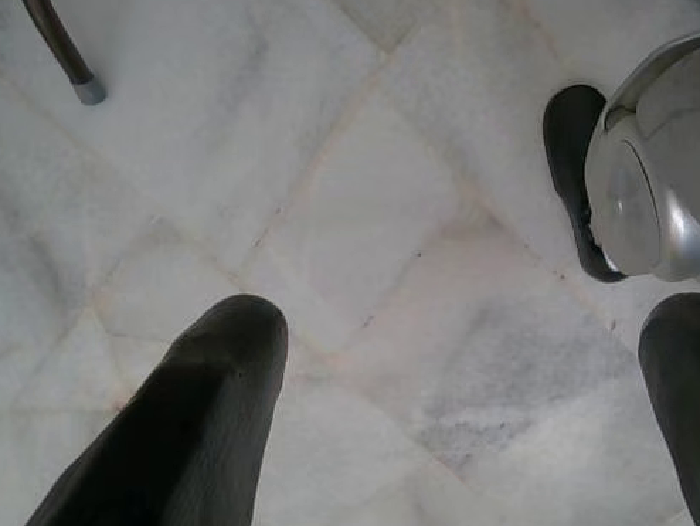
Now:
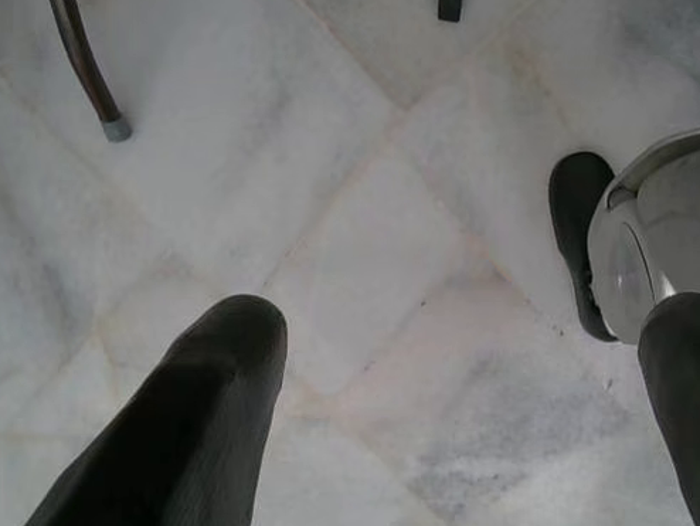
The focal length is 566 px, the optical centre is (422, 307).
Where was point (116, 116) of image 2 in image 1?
[88, 78]
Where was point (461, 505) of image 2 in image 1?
[469, 455]
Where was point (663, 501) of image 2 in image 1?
hidden
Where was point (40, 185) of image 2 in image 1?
[17, 155]
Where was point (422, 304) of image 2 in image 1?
[419, 255]
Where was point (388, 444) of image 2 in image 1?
[393, 398]
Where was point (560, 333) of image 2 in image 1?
[560, 277]
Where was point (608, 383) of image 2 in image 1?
[612, 325]
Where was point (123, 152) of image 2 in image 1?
[99, 115]
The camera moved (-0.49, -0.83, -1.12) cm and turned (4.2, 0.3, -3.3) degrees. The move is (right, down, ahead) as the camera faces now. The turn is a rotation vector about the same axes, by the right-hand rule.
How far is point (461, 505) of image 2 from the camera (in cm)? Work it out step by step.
In image 1: (469, 455)
Lens distortion: small
Corrected for the turn = (469, 455) rotated by (-4.2, -0.3, 3.3) degrees = (457, 503)
Parallax in x = 457 - 461 = -4 px, too small to triangulate
Depth by eye: about 63.8 cm
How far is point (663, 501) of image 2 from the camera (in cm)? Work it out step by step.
In image 1: hidden, so can't triangulate
Depth by eye: about 61.3 cm
